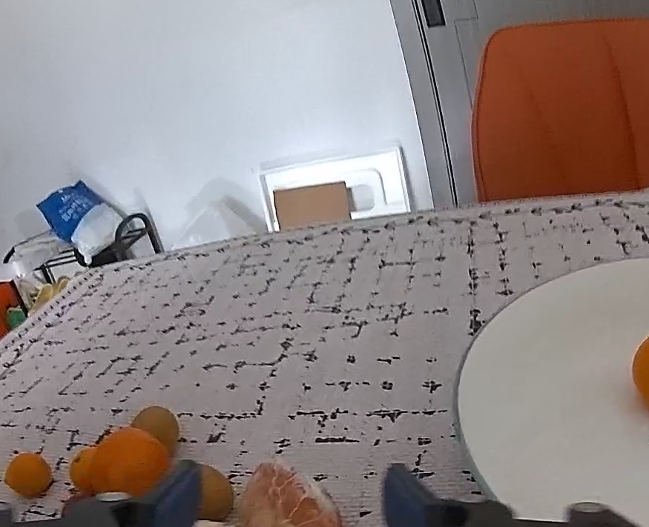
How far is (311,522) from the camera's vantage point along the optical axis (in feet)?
0.589

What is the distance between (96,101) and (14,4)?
0.545 m

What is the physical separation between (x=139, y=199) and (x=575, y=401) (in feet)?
6.349

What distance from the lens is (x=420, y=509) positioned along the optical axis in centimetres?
9.0

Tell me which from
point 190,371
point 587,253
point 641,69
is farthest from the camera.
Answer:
point 641,69

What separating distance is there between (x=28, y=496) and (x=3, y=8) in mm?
2114

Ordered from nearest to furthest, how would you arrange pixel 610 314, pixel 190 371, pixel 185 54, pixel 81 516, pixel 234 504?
pixel 81 516 < pixel 234 504 < pixel 610 314 < pixel 190 371 < pixel 185 54

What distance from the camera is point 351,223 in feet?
1.678

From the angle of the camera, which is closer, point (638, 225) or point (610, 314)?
point (610, 314)

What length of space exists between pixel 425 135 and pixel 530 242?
1.324m

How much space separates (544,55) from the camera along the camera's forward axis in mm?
653

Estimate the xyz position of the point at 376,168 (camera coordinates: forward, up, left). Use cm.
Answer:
(170.4, 29.6, -16.2)

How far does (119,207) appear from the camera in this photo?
198.5 centimetres

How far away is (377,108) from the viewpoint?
65.09 inches

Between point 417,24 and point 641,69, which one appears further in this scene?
point 417,24

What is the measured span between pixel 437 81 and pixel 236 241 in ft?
3.990

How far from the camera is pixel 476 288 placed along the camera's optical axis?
0.341 m

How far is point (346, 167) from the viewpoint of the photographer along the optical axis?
172.5cm

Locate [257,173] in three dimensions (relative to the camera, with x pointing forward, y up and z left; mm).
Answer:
(1823, 301, 221)

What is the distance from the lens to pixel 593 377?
0.226m

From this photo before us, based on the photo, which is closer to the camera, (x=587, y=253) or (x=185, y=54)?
(x=587, y=253)

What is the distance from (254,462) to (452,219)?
0.974ft

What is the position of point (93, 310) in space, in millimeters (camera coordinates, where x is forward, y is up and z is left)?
(476, -39, 211)
